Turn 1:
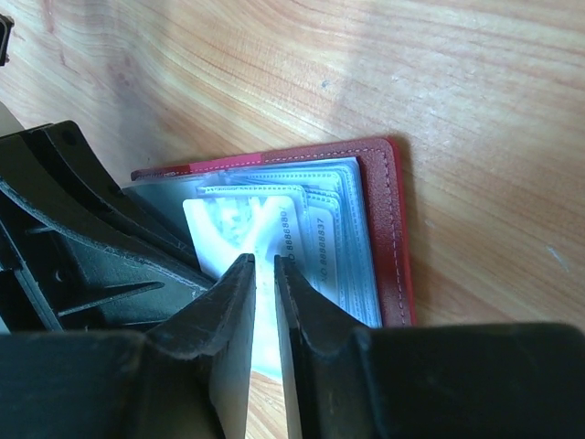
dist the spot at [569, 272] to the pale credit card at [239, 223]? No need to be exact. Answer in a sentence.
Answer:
I'd say 0.11 metres.
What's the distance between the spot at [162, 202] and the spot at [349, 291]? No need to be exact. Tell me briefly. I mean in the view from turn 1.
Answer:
Approximately 0.10 metres.
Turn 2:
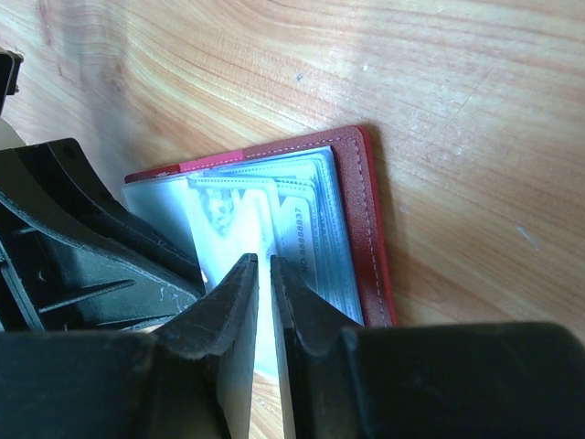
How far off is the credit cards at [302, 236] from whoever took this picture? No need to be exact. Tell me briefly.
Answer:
Roughly 0.14 metres from the viewpoint.
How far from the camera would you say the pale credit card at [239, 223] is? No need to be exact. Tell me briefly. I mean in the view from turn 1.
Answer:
Maybe 0.16 metres.
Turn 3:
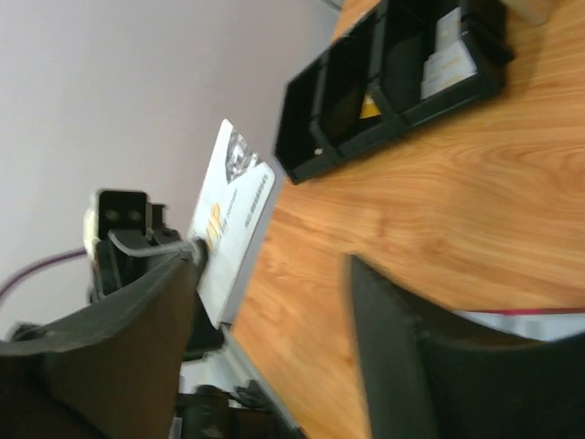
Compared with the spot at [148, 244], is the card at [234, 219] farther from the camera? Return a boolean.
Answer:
False
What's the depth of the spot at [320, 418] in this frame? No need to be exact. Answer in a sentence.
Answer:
It's roughly 0.48 metres from the lens.
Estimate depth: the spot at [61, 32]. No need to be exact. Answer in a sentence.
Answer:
The spot at [61, 32] sits about 0.62 metres away.
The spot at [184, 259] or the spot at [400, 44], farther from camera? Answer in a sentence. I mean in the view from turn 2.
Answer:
The spot at [184, 259] is deeper.
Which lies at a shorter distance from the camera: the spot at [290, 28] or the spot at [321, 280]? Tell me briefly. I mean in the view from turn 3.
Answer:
Closer: the spot at [321, 280]
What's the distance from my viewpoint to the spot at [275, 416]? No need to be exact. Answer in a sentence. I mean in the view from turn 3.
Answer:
The depth is 0.55 metres.
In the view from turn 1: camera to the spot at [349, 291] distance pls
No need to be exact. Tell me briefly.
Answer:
0.14 metres.
